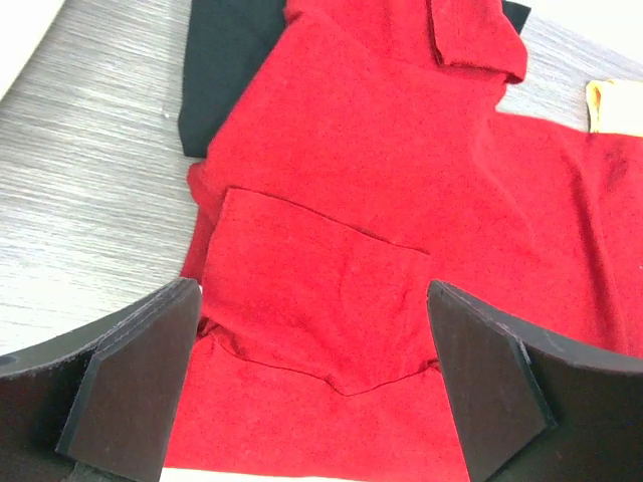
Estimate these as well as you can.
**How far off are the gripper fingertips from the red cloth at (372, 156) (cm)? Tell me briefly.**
My estimate: 17.0 cm.

